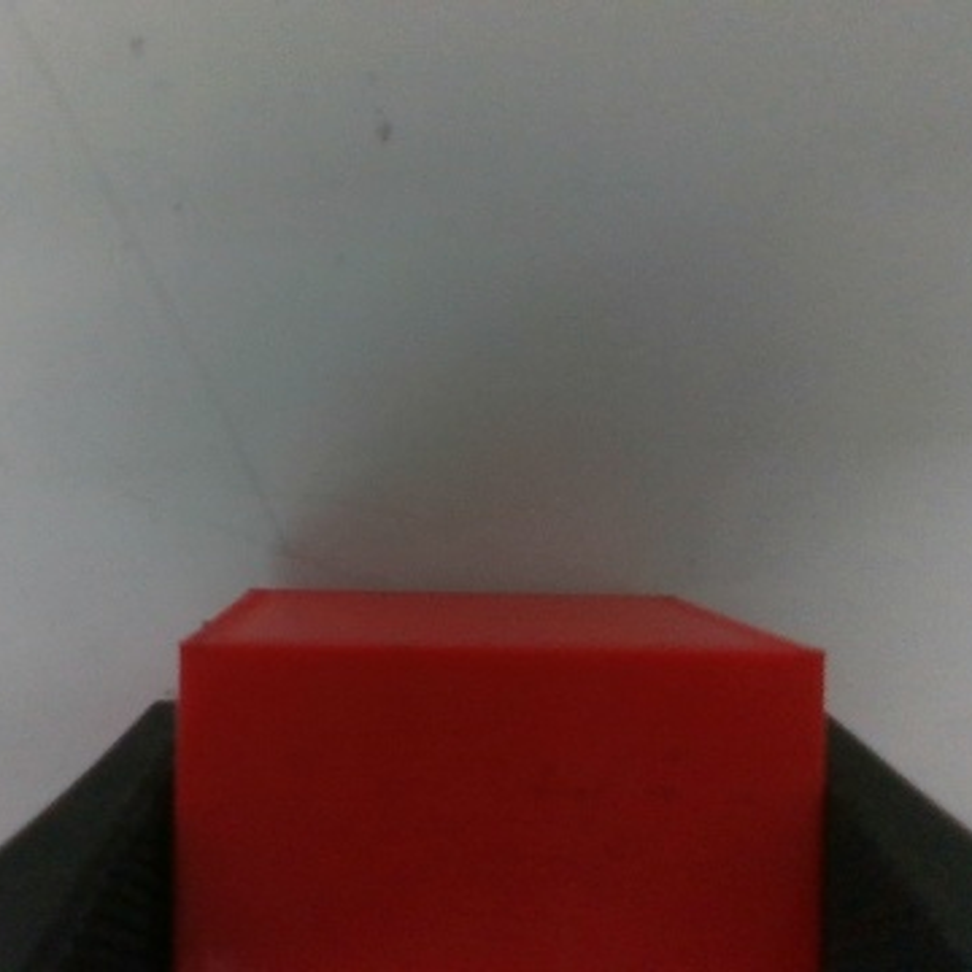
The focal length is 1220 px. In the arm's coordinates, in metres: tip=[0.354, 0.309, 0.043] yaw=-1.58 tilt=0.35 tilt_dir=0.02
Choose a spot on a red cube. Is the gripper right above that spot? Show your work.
Red cube: at (492, 787)
Spot straight below the gripper: (474, 808)
Error right in the picture ≈ 0.000 m
Error up in the picture ≈ 0.007 m
Picture right, in the arm's axes = (cos(yaw), sin(yaw)) = (cos(-1.58), sin(-1.58)) = (-0.009, -1.000)
Picture up, in the arm's axes = (-sin(yaw), cos(yaw)) = (1.000, -0.009)
Move = error right · picture right + error up · picture up = 0.000 · (-0.009, -1.000) + 0.007 · (1.000, -0.009) = (0.007, 0.000) m
New position = tip + move = (0.354, 0.309) + (0.007, 0.000) = (0.361, 0.309) m
Length of the move = √(0.007² + 0.000²) = 0.007 m
Lined up (within 0.02 m)? 0.007 < 0.02, so yes
